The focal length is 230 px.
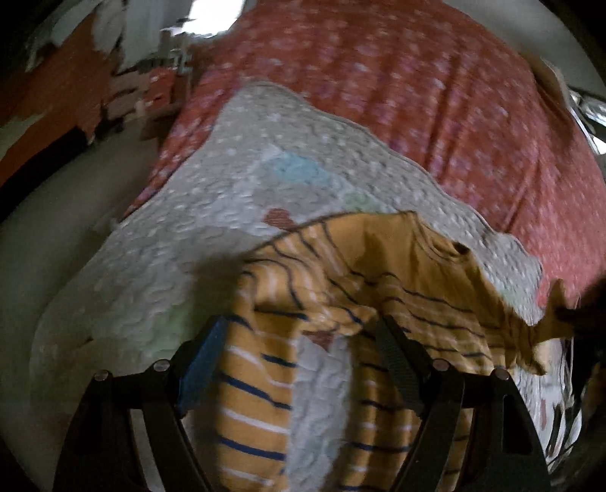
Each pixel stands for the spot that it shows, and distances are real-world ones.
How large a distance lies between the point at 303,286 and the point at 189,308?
11.3 cm

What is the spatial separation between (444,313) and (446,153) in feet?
0.931

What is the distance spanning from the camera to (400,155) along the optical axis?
35.4 centimetres

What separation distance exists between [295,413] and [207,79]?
0.480 meters

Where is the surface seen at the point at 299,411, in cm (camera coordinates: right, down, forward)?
(-0.1, 13.0, 15.9)

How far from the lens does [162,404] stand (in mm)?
51

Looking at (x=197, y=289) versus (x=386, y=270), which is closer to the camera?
(x=197, y=289)

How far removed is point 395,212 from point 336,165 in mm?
128

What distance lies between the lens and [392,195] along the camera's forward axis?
0.371 meters

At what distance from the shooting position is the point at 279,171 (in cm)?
36.1

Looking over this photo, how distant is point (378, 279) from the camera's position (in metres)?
0.284

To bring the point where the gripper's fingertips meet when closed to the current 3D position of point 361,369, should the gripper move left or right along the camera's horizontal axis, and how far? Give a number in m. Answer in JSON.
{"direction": "right", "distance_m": 0.059}

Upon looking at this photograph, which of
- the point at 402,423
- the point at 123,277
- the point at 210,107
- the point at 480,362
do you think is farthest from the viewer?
the point at 210,107

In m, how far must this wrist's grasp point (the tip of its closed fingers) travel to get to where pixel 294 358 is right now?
0.066

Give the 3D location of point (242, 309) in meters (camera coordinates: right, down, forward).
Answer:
(-0.043, 0.041, 0.164)

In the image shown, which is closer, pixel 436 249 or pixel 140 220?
pixel 140 220

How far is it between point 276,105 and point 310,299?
32.6cm

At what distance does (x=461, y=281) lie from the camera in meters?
0.332

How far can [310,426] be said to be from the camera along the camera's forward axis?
152 millimetres

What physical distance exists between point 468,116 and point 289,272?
0.433 metres

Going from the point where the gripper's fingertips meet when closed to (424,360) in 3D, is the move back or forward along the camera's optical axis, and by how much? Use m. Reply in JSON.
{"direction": "back", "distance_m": 0.056}

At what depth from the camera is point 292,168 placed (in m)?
0.364

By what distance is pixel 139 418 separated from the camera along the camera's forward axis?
0.370ft

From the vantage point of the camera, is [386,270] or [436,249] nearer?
[386,270]

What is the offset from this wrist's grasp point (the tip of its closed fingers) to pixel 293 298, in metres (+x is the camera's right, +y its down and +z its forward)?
(-0.007, 0.007, 0.087)

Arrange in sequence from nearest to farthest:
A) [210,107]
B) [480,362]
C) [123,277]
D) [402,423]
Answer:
[402,423]
[123,277]
[480,362]
[210,107]

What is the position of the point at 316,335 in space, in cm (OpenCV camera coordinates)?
(1.5, 8.1, 22.1)
